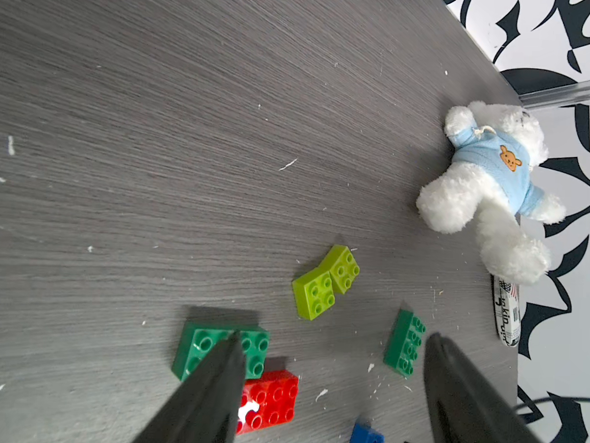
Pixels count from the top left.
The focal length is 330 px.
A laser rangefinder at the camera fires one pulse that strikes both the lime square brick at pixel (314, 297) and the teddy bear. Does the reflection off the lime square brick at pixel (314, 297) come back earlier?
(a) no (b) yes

b

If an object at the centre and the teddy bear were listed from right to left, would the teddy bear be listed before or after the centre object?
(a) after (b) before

b

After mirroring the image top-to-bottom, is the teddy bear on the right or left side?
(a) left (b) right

b

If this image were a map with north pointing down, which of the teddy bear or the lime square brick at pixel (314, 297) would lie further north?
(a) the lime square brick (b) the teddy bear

a

